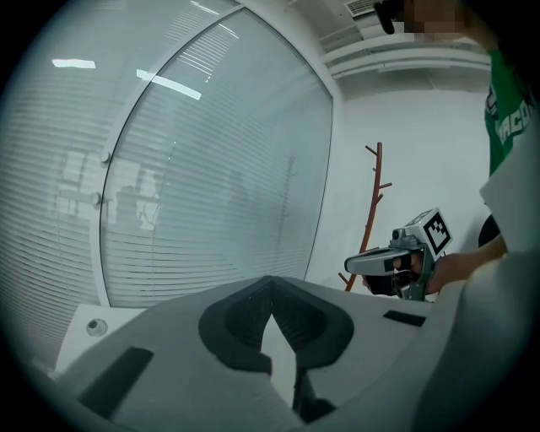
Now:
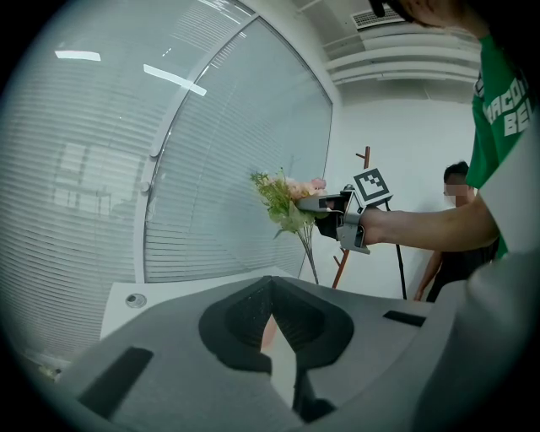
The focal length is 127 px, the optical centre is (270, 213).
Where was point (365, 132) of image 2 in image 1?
[371, 128]
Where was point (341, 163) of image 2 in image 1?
[346, 160]
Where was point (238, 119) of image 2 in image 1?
[214, 108]
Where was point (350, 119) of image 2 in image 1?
[353, 114]
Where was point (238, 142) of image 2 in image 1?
[214, 135]
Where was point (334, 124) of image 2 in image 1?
[336, 119]
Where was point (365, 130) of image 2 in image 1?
[371, 125]
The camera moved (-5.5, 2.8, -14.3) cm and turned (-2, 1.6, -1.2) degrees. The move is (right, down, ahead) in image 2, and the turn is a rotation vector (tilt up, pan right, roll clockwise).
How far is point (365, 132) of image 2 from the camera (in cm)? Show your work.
Same point in image 1: (371, 128)
Lens distortion: too large to triangulate
Depth: about 100.2 cm
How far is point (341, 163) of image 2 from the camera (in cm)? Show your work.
Same point in image 1: (346, 160)
Lens distortion: too large to triangulate
Depth: about 106.4 cm
